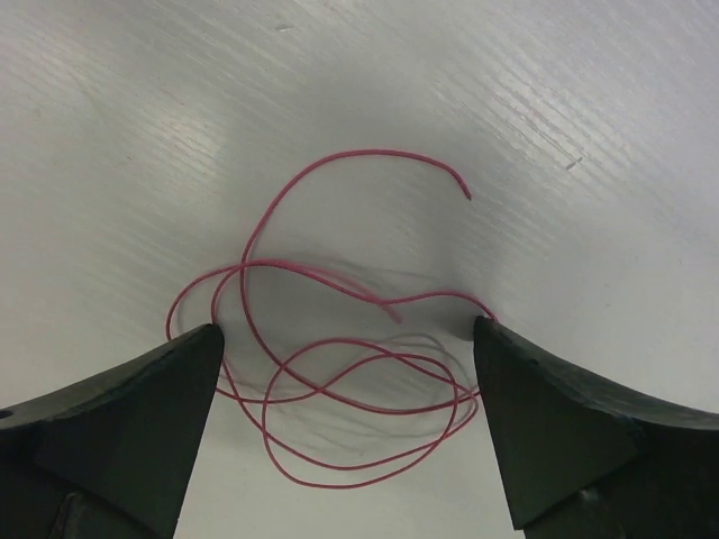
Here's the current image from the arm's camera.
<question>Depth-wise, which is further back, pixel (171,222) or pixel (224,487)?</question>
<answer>pixel (224,487)</answer>
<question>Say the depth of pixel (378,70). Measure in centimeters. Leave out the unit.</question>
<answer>12</answer>
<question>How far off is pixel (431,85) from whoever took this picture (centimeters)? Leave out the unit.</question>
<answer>12</answer>
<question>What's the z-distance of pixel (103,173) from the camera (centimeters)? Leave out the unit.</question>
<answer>13</answer>
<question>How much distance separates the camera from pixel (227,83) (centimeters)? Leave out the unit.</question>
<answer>12</answer>
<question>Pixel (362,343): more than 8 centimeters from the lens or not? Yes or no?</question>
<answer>Yes</answer>
